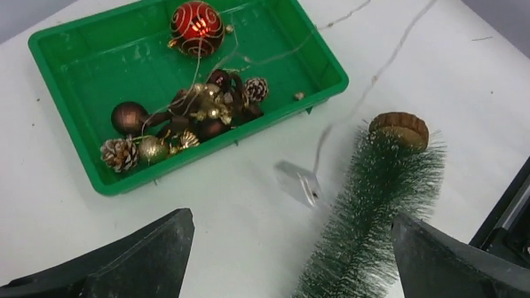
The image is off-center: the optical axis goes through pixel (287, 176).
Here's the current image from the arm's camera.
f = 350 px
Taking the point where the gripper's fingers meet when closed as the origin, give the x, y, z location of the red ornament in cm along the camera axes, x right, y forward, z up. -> -12.8, 33.5, 22.9
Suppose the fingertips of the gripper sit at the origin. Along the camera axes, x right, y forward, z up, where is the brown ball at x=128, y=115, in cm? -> -21.1, 30.6, 9.9
